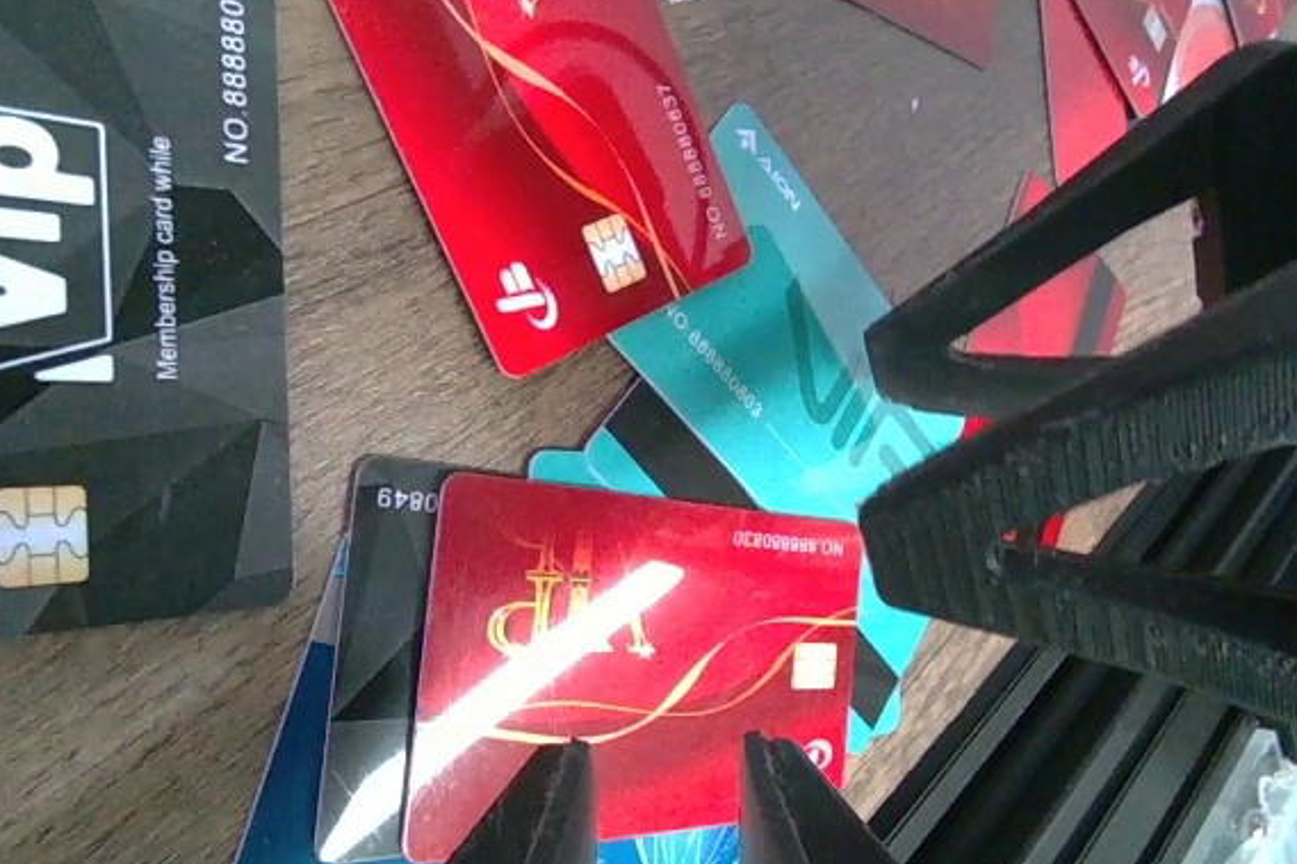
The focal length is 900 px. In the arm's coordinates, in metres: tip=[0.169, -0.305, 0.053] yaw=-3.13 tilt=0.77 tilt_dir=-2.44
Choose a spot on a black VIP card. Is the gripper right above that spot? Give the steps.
Black VIP card: pixel (96, 302)
Where the gripper would land: (496, 716)
Gap right in the image ≈ -0.049 m
Gap up in the image ≈ 0.056 m
Image right, in the arm's axes = (cos(yaw), sin(yaw)) = (cos(-3.13), sin(-3.13)) = (-1.000, -0.012)
Image up, in the arm's axes = (-sin(yaw), cos(yaw)) = (0.012, -1.000)
Move = gap right × image right + gap up × image up = -0.049 × (-1.000, -0.012) + 0.056 × (0.012, -1.000) = (0.050, -0.055) m
Target = tip + move = (0.169, -0.305) + (0.050, -0.055) = (0.219, -0.360) m
Distance to move = √(0.050² + (-0.055)²) = 0.074 m
Lined up (within 0.02 m)? 0.074 ≥ 0.02, so no
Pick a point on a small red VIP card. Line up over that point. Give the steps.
Small red VIP card: pixel (612, 653)
Where the gripper would land: (496, 716)
Gap right in the image ≈ 0.020 m
Gap up in the image ≈ 0.008 m
Image right, in the arm's axes = (cos(yaw), sin(yaw)) = (cos(-3.13), sin(-3.13)) = (-1.000, -0.012)
Image up, in the arm's axes = (-sin(yaw), cos(yaw)) = (0.012, -1.000)
Move = gap right × image right + gap up × image up = 0.020 × (-1.000, -0.012) + 0.008 × (0.012, -1.000) = (-0.020, -0.008) m
Target = tip + move = (0.169, -0.305) + (-0.020, -0.008) = (0.149, -0.313) m
Distance to move = √((-0.020)² + (-0.008)²) = 0.022 m
Lined up already (within 0.02 m)? 0.022 ≥ 0.02, so no
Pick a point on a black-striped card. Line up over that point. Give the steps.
Black-striped card: pixel (377, 669)
Where the gripper would land: (496, 716)
Gap right in the image ≈ -0.017 m
Gap up in the image ≈ 0.009 m
Image right, in the arm's axes = (cos(yaw), sin(yaw)) = (cos(-3.13), sin(-3.13)) = (-1.000, -0.012)
Image up, in the arm's axes = (-sin(yaw), cos(yaw)) = (0.012, -1.000)
Move = gap right × image right + gap up × image up = -0.017 × (-1.000, -0.012) + 0.009 × (0.012, -1.000) = (0.017, -0.009) m
Target = tip + move = (0.169, -0.305) + (0.017, -0.009) = (0.186, -0.314) m
Distance to move = √(0.017² + (-0.009)²) = 0.019 m
Lined up already (within 0.02 m)? 0.019 < 0.02, so yes
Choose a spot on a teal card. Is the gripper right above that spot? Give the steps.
Teal card: pixel (803, 349)
Where the gripper would land: (496, 716)
Gap right in the image ≈ 0.064 m
Gap up in the image ≈ 0.058 m
Image right, in the arm's axes = (cos(yaw), sin(yaw)) = (cos(-3.13), sin(-3.13)) = (-1.000, -0.012)
Image up, in the arm's axes = (-sin(yaw), cos(yaw)) = (0.012, -1.000)
Move = gap right × image right + gap up × image up = 0.064 × (-1.000, -0.012) + 0.058 × (0.012, -1.000) = (-0.063, -0.059) m
Target = tip + move = (0.169, -0.305) + (-0.063, -0.059) = (0.106, -0.364) m
Distance to move = √((-0.063)² + (-0.059)²) = 0.086 m
Lined up (within 0.02 m)? 0.086 ≥ 0.02, so no
